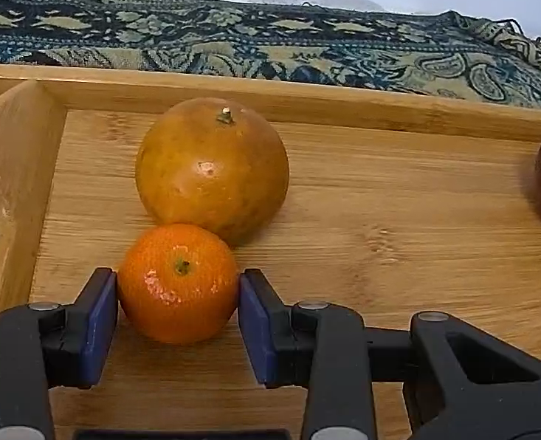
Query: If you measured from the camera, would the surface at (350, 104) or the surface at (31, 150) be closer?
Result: the surface at (31, 150)
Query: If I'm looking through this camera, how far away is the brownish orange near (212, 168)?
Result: approximately 0.171 meters
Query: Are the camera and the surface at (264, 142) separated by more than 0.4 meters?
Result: nope
